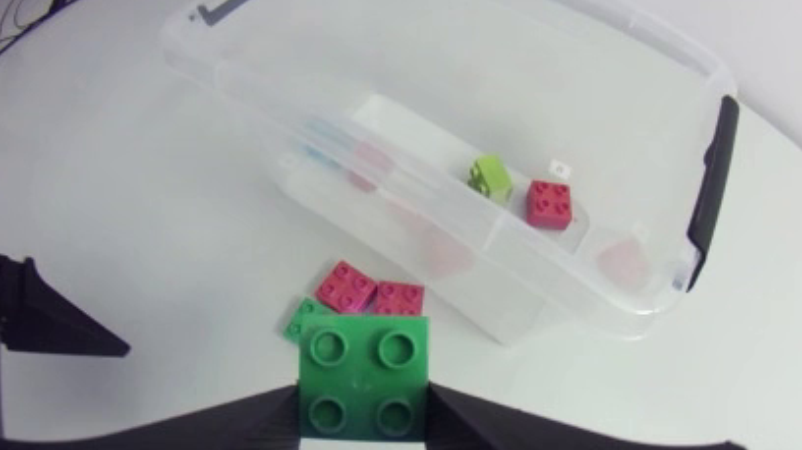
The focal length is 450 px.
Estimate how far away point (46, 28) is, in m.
0.55
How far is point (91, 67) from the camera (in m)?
0.47
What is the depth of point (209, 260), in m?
0.35
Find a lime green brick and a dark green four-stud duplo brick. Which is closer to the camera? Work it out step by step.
Lime green brick: at (490, 175), depth ≈ 31.6 cm
Dark green four-stud duplo brick: at (364, 368), depth ≈ 10.1 cm
Comparison: 10.1 < 31.6
Closer to the camera: dark green four-stud duplo brick
